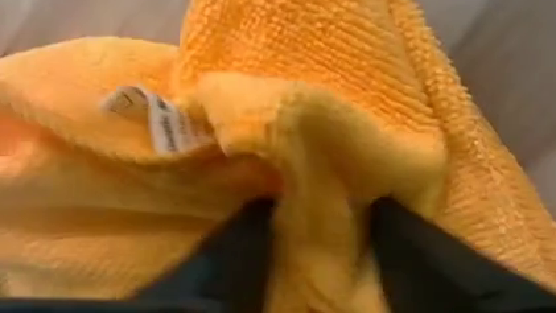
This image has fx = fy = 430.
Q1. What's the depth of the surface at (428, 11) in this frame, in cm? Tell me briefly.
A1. The surface at (428, 11) appears at a camera distance of 10.4 centimetres.

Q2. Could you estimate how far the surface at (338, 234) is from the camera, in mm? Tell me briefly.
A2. The surface at (338, 234) sits 96 millimetres from the camera.

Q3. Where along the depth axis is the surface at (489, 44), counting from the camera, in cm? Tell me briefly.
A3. The surface at (489, 44) sits 10.3 centimetres from the camera.

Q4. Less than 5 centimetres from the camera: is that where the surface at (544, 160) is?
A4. No

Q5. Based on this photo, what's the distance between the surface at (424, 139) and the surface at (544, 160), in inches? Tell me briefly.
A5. The Euclidean distance from the surface at (424, 139) to the surface at (544, 160) measures 1.7 inches.

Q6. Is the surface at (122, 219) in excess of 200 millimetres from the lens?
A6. No

